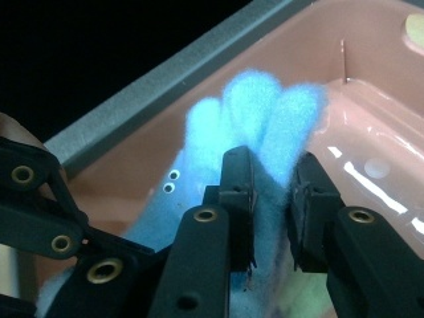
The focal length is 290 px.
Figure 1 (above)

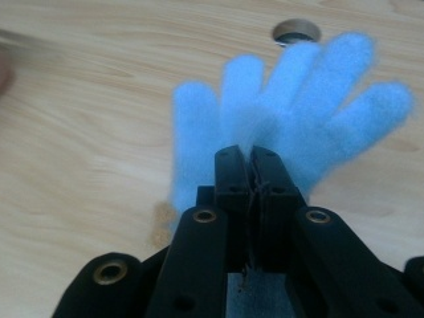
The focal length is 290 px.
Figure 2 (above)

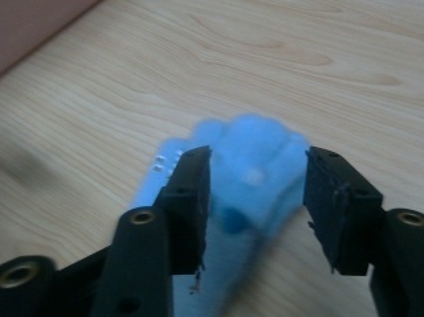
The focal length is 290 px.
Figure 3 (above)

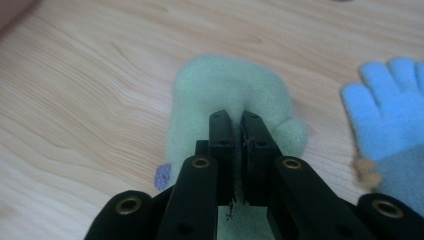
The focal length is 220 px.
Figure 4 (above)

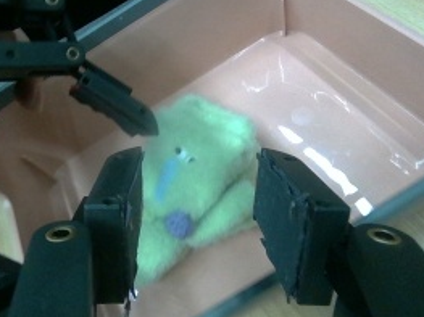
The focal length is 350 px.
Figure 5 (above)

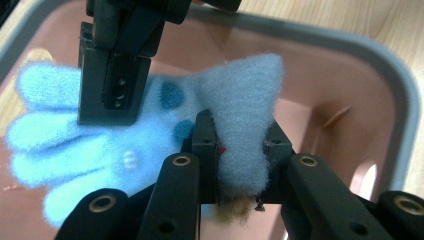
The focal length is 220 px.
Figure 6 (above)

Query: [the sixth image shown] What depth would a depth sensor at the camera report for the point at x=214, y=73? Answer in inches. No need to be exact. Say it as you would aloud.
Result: four inches
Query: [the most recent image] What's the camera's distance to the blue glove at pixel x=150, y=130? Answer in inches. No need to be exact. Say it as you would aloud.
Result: four inches
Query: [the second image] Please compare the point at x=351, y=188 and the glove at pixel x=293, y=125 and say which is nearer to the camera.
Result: the glove at pixel x=293, y=125
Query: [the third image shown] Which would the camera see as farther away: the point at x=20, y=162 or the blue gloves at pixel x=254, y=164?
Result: the point at x=20, y=162
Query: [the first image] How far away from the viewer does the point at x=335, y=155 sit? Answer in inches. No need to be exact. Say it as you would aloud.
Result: eight inches
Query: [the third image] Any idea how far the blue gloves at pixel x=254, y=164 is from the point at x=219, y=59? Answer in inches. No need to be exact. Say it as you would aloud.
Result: five inches
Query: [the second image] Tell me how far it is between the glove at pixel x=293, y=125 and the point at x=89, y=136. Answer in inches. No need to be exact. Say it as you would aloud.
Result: seven inches
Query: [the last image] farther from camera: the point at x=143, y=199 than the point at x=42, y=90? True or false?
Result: false
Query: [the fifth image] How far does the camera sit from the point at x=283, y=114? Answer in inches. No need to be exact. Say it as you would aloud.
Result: ten inches
